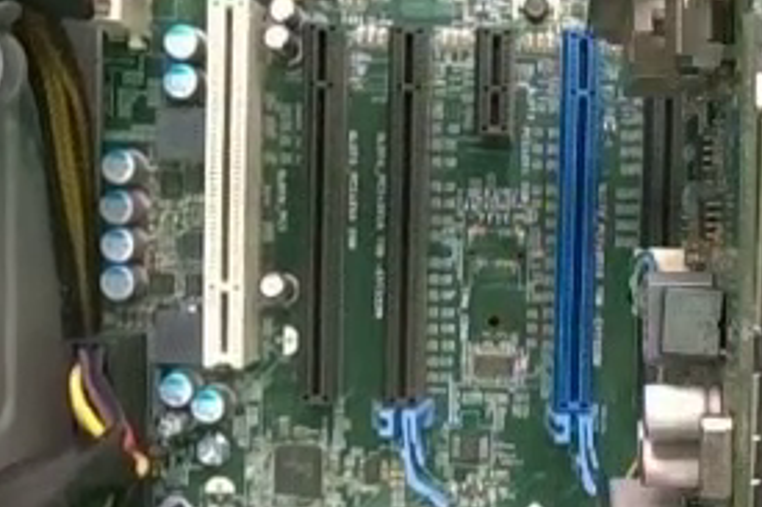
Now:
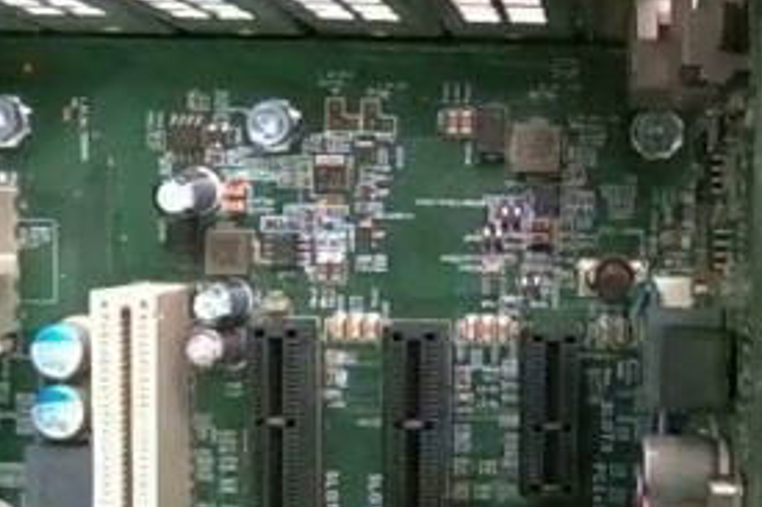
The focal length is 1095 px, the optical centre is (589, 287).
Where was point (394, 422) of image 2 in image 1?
[396, 86]
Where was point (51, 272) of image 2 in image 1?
out of view
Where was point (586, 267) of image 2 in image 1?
[518, 0]
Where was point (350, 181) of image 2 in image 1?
out of view
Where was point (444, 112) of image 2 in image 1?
out of view
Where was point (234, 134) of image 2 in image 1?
out of view
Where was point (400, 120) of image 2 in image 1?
out of view
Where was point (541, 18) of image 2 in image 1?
out of view
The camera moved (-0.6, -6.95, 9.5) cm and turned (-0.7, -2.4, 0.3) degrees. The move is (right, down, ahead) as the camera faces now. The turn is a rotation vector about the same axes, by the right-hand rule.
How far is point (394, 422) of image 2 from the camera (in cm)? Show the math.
In image 1: (396, 86)
Lens distortion: small
With the camera's turn undone = (396, 86) rotated by (0.7, 2.4, -0.3) degrees = (442, 74)
Parallax in y = 74 - 422 = -348 px
Pixels from centre = 74 - 287 = -213 px
Depth = (focal length · move down - pixels from centre · move ahead) / parallax = (1095 · (-6.95) - (-213) · 9.5) / (-348) = (-7610.25 - (-2023.5)) / (-348) = -5586.75 / (-348) = 16.1 cm
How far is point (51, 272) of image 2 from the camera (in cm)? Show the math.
In image 1: out of view, so can't triangulate
Depth by eye ≈ 16.8 cm
